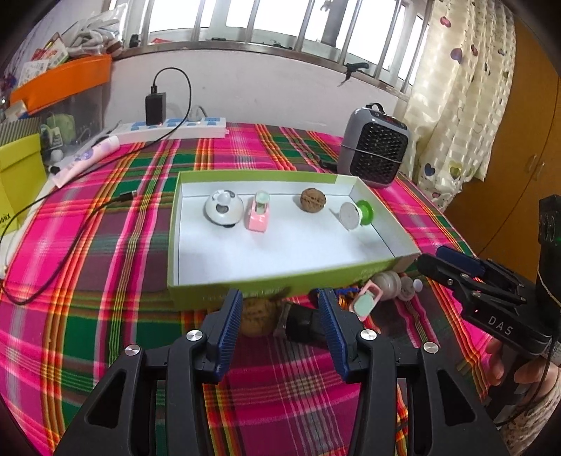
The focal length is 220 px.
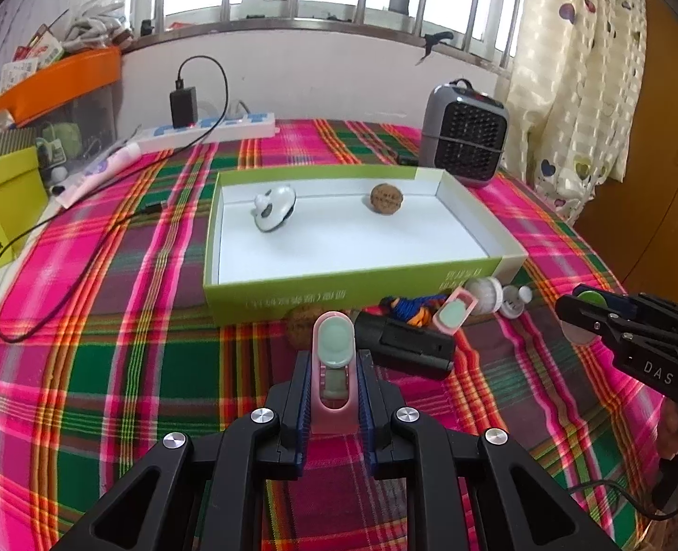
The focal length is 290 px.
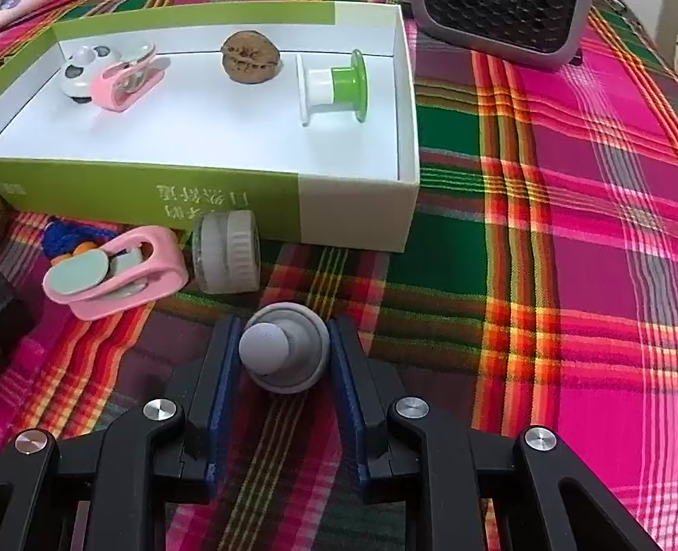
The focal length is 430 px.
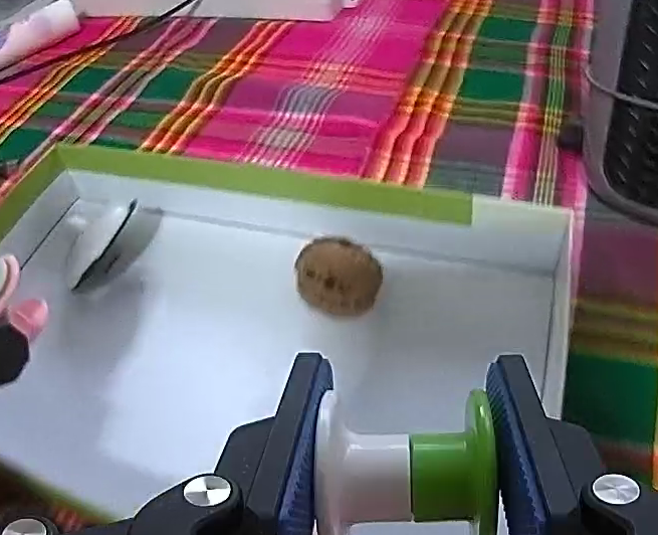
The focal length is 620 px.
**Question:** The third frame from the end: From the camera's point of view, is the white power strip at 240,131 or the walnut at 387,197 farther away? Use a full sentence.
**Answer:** Of the pair the walnut at 387,197 and the white power strip at 240,131, the one farther out is the white power strip.

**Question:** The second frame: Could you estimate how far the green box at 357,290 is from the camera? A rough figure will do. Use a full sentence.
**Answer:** The distance from the camera to the green box at 357,290 is 17 cm.

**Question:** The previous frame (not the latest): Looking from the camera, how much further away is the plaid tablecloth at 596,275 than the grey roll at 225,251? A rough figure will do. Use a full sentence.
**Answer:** Along the optical axis, the plaid tablecloth at 596,275 is offset behind the grey roll at 225,251 by 3 cm.

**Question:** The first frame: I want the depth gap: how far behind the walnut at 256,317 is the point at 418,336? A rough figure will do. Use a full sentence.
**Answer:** With the walnut at 256,317 set to zero depth, the point at 418,336 sits at 3 cm.

